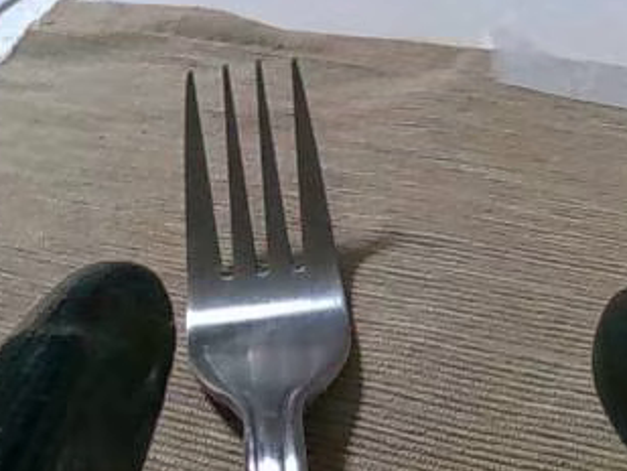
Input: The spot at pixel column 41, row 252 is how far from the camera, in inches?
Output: 5.8 in
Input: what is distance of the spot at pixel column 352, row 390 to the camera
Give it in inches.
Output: 4.7 in
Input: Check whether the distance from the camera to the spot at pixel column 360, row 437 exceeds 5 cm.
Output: yes
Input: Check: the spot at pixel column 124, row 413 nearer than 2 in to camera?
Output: no
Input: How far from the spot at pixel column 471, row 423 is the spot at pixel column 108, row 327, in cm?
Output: 5.4 cm
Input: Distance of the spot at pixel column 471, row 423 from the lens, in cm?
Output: 11.3 cm
